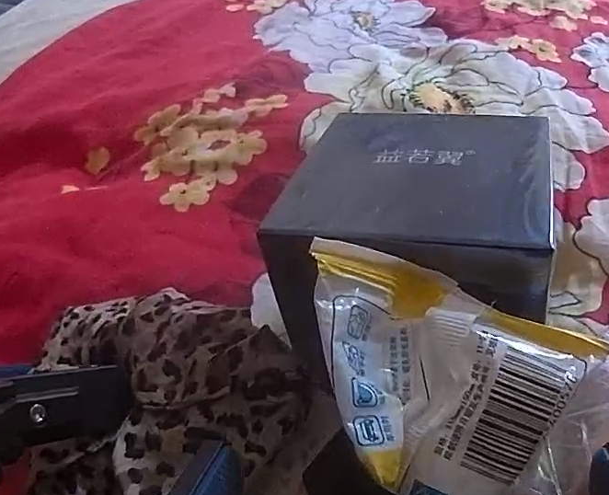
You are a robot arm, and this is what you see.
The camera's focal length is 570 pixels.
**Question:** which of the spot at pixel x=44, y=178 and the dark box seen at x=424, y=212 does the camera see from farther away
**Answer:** the spot at pixel x=44, y=178

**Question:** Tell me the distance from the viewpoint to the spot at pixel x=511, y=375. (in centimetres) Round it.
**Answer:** 11 centimetres

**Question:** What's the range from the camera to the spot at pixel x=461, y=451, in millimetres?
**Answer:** 108 millimetres

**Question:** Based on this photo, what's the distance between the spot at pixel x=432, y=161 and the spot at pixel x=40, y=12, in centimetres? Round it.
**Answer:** 57 centimetres

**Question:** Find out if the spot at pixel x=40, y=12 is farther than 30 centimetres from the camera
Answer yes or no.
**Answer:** yes

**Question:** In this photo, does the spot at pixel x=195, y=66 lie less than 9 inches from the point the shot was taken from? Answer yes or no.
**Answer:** no

